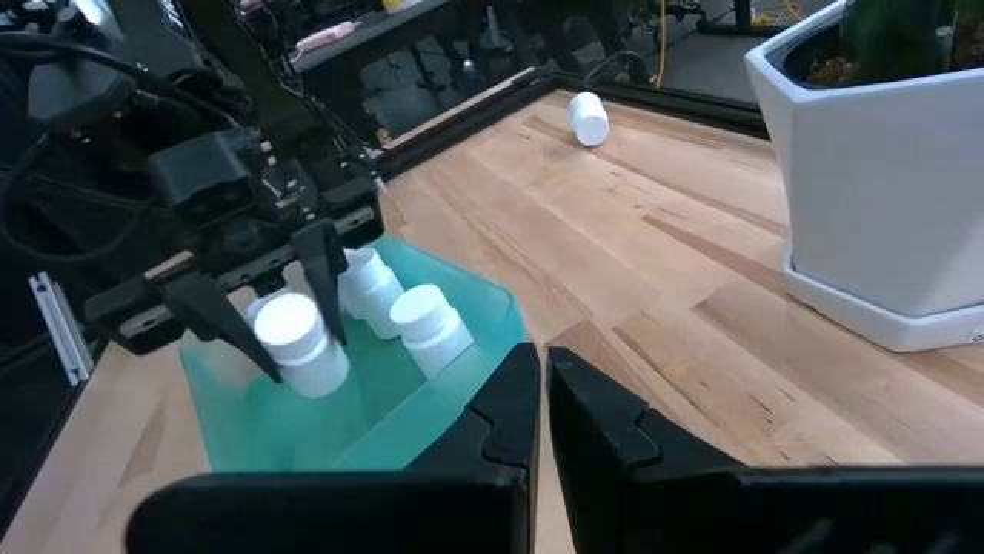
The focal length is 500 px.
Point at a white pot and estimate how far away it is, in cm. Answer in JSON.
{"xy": [880, 151], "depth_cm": 19.3}
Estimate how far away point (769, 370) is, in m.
0.262
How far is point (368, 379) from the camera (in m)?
0.382
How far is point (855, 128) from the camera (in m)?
0.192
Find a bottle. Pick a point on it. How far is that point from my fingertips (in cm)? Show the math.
Where the fingertips would meet: at (549, 363), depth: about 10.9 cm
Bottle: at (425, 317), depth: about 29.5 cm
Forward = object depth - fingertip depth = 29.5 - 10.9 = 18.6 cm
Right of the fingertips: about -5.6 cm
Down from the fingertips: about 0.5 cm
Straight-line distance = sqrt(forward^2 + right^2 + down^2) = sqrt(18.6^2 + (-5.6)^2 + 0.5^2) = 19.4 cm
